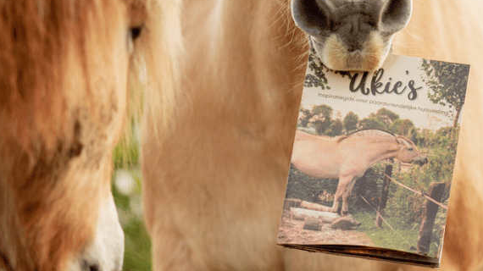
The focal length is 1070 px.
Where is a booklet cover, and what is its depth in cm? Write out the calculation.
Pixel: (375, 160)
Edge pixels: (338, 253), (414, 58)
Size in pixels = sqrt((414 - 338)^2 + (253 - 58)^2) = 209 px
Actual size ≈ 20.0 cm
Distance = focal length * actual size / size in pixels = 1070 * 20.0 / 209 = 102.4 cm
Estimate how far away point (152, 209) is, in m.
1.264
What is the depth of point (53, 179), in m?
0.894
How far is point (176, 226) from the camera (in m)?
1.216
